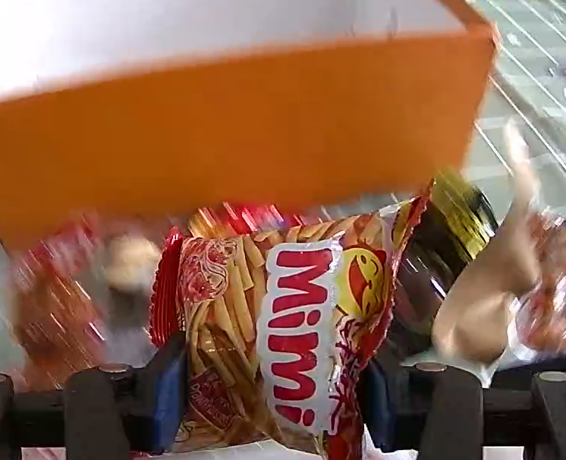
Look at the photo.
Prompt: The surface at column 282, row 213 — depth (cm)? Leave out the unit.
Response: 33.5

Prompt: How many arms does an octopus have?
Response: An octopus has eight arms.

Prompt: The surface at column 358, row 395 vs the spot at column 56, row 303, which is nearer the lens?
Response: surface at column 358, row 395

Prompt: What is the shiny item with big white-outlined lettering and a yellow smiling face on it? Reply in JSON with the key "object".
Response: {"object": "Mimi snack packet"}

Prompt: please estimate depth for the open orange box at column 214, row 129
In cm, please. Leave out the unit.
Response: 27.7

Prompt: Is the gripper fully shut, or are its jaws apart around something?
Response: Jaws apart, around a packet

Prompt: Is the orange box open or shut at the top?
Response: The orange box is open at the top.

